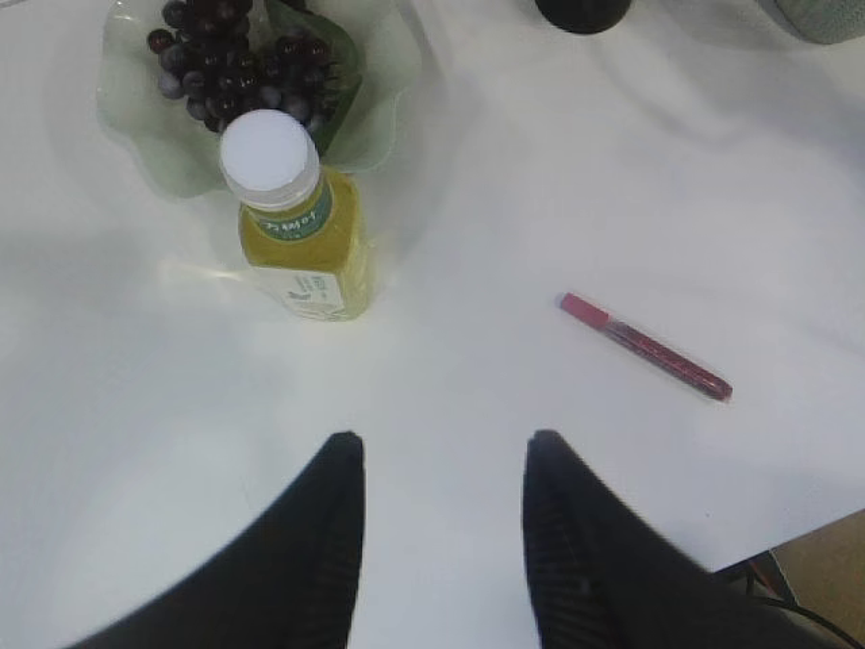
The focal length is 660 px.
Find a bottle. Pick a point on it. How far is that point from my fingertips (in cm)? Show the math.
Where the fingertips would meet: pixel (446, 476), depth ≈ 12.0 cm
Bottle: pixel (304, 246), depth ≈ 33.9 cm
Forward = object depth − fingertip depth = 33.9 − 12.0 = 21.9 cm
Right of the fingertips ≈ -6.8 cm
Down from the fingertips ≈ -6.0 cm
Distance = √(forward² + right² + down²) = √(21.9² + (-6.8)² + (-6.0)²) = 23.7 cm
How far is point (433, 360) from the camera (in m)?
0.469
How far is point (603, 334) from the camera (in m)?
0.475
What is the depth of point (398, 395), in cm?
46.3
